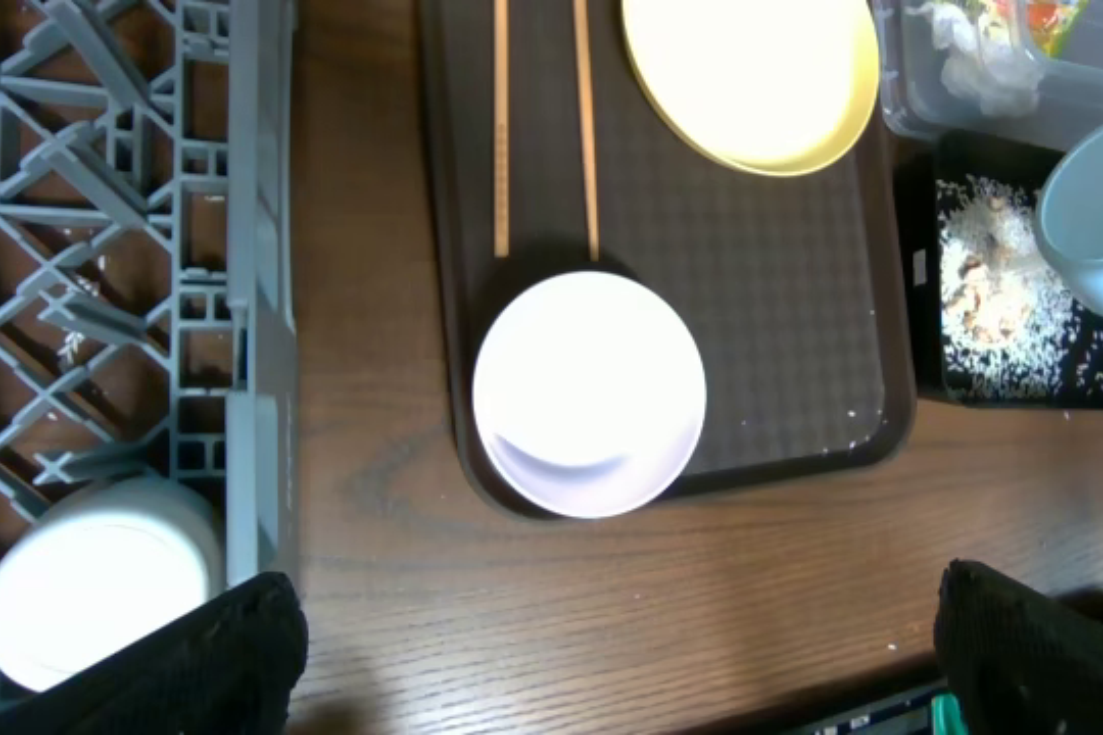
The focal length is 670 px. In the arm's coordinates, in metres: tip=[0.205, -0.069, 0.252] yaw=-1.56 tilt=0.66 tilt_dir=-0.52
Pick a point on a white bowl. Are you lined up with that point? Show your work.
White bowl: at (589, 374)
Going straight down, the gripper lands at: (416, 481)
Gap right in the image ≈ 0.088 m
Gap up in the image ≈ 0.058 m
Image right, in the arm's axes = (cos(yaw), sin(yaw)) = (cos(-1.56), sin(-1.56)) = (0.011, -1.000)
Image up, in the arm's axes = (-sin(yaw), cos(yaw)) = (1.000, 0.011)
Move = gap right × image right + gap up × image up = 0.088 × (0.011, -1.000) + 0.058 × (1.000, 0.011) = (0.059, -0.087) m
Goal = tip + move = (0.205, -0.069) + (0.059, -0.087) = (0.264, -0.156) m
Length of the move = √(0.059² + (-0.087)²) = 0.105 m
Lined up (within 0.02 m)? 0.105 ≥ 0.02, so no
